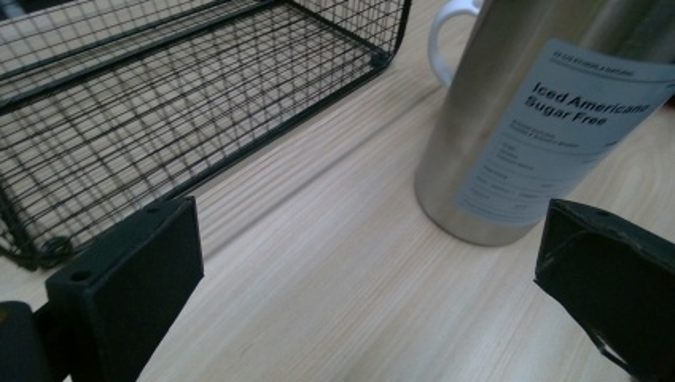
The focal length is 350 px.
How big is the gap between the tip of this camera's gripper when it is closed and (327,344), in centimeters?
10.5

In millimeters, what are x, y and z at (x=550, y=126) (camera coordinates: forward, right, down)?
(153, 94, -29)

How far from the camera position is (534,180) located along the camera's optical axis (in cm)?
17.7

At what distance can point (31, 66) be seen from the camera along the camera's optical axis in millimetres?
299

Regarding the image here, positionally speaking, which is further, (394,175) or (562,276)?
(394,175)

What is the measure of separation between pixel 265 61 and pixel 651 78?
0.286 m

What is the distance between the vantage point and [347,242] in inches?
8.71

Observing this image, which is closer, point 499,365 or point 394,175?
point 499,365

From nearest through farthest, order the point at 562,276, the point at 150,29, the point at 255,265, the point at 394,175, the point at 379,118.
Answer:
1. the point at 562,276
2. the point at 255,265
3. the point at 394,175
4. the point at 379,118
5. the point at 150,29

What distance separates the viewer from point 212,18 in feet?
1.211

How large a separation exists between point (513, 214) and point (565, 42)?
9.9 centimetres

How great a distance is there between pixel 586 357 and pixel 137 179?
297 mm

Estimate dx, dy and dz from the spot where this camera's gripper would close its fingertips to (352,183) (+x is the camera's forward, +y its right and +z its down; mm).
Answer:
(137, 1, -13)

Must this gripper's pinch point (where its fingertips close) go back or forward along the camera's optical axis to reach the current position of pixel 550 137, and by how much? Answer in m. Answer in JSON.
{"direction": "forward", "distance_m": 0.043}

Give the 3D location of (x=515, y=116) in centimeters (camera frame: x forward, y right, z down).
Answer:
(15.9, 8.2, -3.4)

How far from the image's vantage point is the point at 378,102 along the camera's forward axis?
30.6 cm

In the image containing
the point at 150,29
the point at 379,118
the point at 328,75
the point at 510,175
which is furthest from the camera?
the point at 150,29

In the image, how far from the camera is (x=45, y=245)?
20.0 centimetres

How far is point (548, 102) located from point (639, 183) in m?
0.192

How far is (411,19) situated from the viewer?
40.1 cm

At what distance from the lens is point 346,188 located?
247mm

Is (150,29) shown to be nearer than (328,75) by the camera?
No

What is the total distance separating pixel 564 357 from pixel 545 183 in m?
0.097

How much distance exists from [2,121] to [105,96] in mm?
72

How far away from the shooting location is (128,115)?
27.4cm

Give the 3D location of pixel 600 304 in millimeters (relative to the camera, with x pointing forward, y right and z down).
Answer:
(73, 56, 24)

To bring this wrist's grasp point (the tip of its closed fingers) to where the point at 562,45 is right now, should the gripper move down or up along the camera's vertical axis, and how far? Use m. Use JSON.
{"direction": "up", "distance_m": 0.063}
